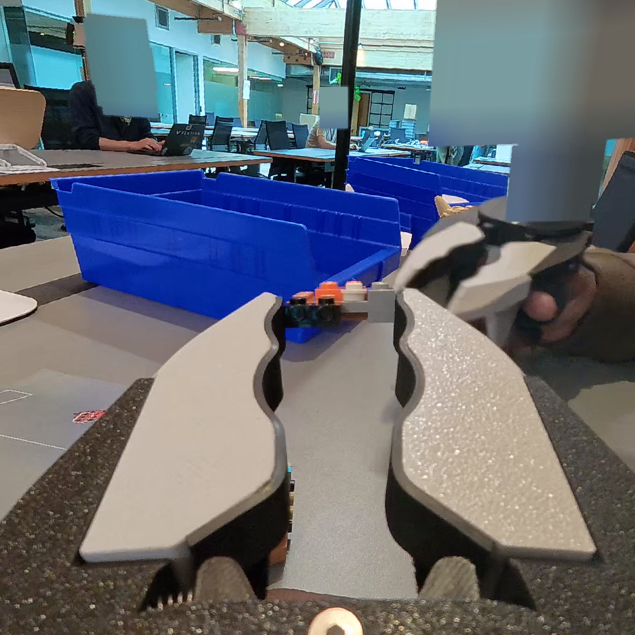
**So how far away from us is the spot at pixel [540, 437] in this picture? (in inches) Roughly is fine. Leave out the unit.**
3

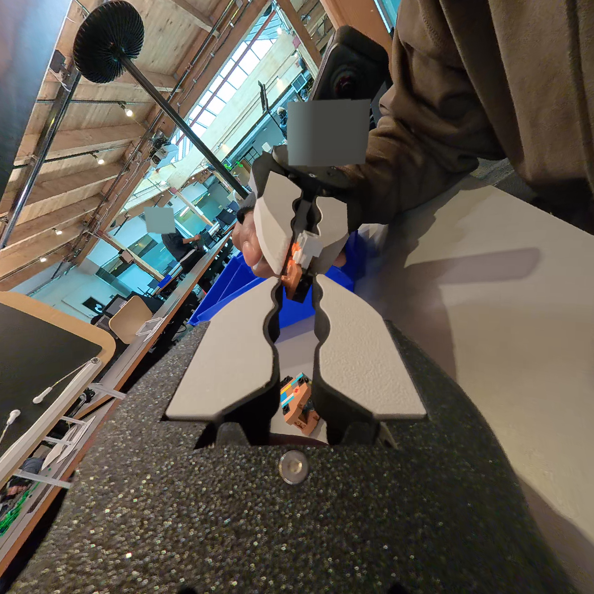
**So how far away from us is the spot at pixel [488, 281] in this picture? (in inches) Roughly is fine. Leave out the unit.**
9

